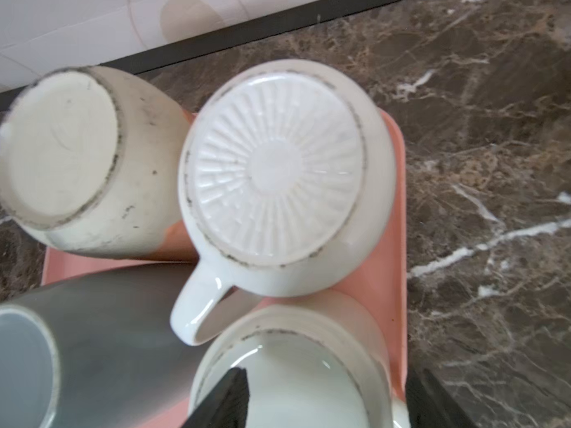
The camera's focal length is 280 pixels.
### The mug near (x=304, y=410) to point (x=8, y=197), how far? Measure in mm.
150 mm

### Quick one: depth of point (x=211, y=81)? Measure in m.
0.237 m

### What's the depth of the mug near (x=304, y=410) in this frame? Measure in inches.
3.8 in

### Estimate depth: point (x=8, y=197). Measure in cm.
14.0 cm

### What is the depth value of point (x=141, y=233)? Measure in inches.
5.5 in

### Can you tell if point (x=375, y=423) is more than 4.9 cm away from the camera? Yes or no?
yes

